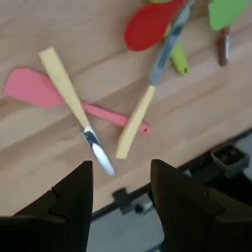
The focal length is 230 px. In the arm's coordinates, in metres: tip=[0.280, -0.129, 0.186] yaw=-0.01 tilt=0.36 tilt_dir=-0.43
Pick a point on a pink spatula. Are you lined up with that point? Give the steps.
Pink spatula: pixel (31, 88)
Spot straight below the gripper: (57, 74)
Error right in the picture ≈ -0.031 m
Error up in the picture ≈ -0.014 m
Picture right, in the arm's axes = (cos(yaw), sin(yaw)) = (cos(-0.01), sin(-0.01)) = (1.000, -0.010)
Picture up, in the arm's axes = (-sin(yaw), cos(yaw)) = (0.010, 1.000)
Move = error right · picture right + error up · picture up = -0.031 · (1.000, -0.010) + (-0.014) · (0.010, 1.000) = (-0.031, -0.014) m
New position = tip + move = (0.280, -0.129) + (-0.031, -0.014) = (0.249, -0.143) m
Distance to move = √((-0.031)² + (-0.014)²) = 0.034 m
Lined up (within 0.02 m)? 0.034 ≥ 0.02, so no
